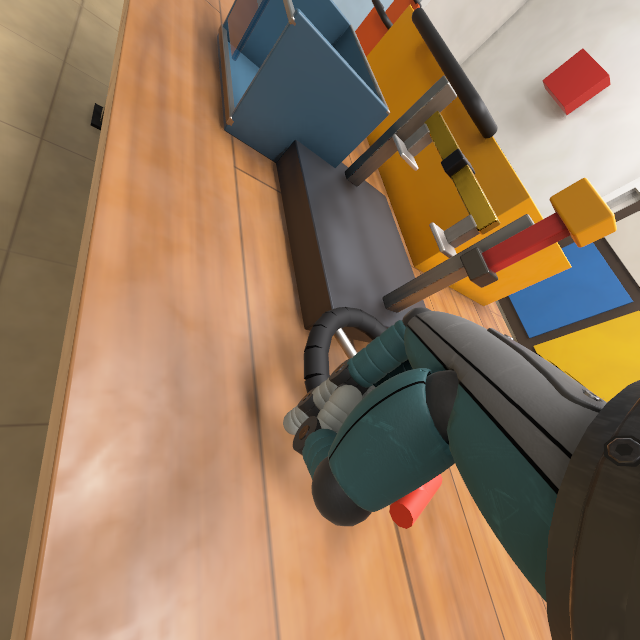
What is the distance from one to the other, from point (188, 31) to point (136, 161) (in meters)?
0.267

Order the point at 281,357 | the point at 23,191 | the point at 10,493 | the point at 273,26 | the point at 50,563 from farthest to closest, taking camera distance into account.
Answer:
the point at 23,191
the point at 10,493
the point at 273,26
the point at 281,357
the point at 50,563

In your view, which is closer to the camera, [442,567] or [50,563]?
[50,563]

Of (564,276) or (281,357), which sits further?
(564,276)

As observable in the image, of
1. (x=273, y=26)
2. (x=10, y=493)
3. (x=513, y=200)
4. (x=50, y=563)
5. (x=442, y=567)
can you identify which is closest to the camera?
(x=50, y=563)

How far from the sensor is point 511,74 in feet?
9.180

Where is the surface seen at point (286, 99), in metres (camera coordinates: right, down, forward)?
(-0.035, -0.230, 0.326)

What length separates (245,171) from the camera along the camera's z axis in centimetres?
33.9

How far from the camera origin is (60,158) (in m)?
1.021

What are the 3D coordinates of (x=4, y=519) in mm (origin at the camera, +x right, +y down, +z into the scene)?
(-632, 399, 626)

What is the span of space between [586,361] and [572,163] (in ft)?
4.922

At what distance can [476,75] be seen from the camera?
3045mm

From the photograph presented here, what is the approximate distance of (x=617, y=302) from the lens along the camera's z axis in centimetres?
191.5

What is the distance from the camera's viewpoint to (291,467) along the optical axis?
0.734 ft

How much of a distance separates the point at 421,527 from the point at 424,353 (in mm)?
280

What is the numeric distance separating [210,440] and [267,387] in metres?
0.058

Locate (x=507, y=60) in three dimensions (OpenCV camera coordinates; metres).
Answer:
(1.709, -2.365, 2.847)

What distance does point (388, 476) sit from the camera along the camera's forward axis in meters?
0.075

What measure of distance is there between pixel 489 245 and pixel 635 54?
131.48 inches

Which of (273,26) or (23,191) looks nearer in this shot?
(273,26)

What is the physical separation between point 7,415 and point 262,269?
794 millimetres

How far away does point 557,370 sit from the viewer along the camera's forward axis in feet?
0.220

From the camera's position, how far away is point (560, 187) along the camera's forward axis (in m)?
2.374
